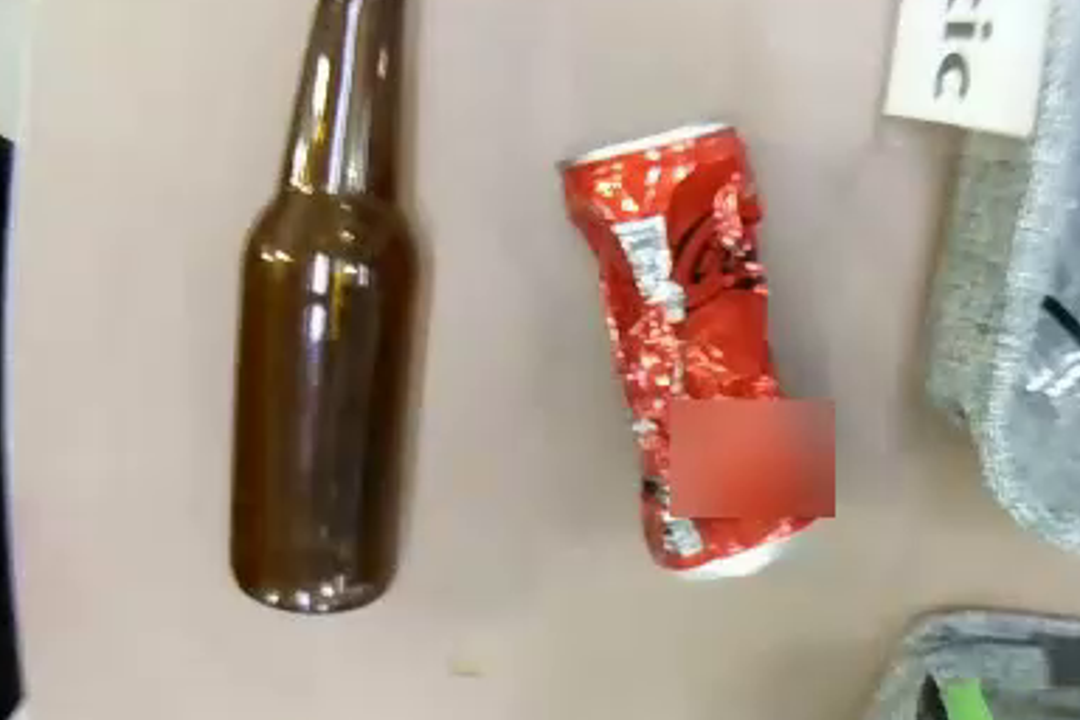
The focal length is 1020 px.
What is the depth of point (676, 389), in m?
0.28
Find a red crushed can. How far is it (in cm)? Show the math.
Location: (698, 381)
Opposite edges: (658, 136), (760, 563)
Span in the image = sqrt((760 - 658)^2 + (563 - 136)^2) = 439 px
Actual span ≈ 11.7 cm
Depth = focal length * actual span / span in the image = 1020 * 11.7 / 439 = 27.2 cm
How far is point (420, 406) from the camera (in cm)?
32.5
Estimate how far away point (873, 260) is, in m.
0.30
